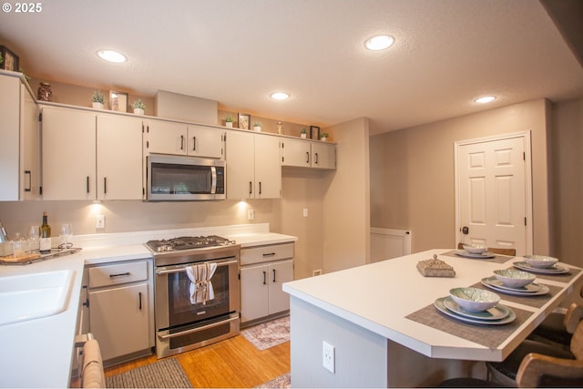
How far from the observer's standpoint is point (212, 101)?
3020mm

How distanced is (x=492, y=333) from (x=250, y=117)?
3152 millimetres

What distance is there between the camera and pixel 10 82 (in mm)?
1795

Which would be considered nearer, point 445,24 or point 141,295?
point 445,24

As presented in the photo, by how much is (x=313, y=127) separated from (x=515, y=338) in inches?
132

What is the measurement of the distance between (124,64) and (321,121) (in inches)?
95.7

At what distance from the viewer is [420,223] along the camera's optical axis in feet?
13.4

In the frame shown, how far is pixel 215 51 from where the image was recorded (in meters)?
2.00

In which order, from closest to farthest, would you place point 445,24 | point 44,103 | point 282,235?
1. point 445,24
2. point 44,103
3. point 282,235

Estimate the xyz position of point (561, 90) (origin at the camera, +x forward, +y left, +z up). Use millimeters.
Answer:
(2766, -2624, 1009)

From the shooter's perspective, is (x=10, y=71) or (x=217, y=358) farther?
(x=217, y=358)

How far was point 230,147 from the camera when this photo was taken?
3102 millimetres

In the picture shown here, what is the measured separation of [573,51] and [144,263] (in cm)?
358

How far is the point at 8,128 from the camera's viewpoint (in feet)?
5.91

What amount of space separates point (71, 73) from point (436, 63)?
2915mm

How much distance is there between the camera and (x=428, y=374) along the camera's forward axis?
1.21 metres

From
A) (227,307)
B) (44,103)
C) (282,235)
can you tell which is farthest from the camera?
(282,235)

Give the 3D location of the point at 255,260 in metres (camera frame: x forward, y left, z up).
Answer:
(2.96, 0.37, -0.68)

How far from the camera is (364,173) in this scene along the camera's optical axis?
3.64m

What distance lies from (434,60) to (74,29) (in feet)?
7.96

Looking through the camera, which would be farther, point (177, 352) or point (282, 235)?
point (282, 235)

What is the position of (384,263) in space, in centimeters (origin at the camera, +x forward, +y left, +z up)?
(195, -64, -48)

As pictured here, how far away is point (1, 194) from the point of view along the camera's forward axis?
5.85 feet
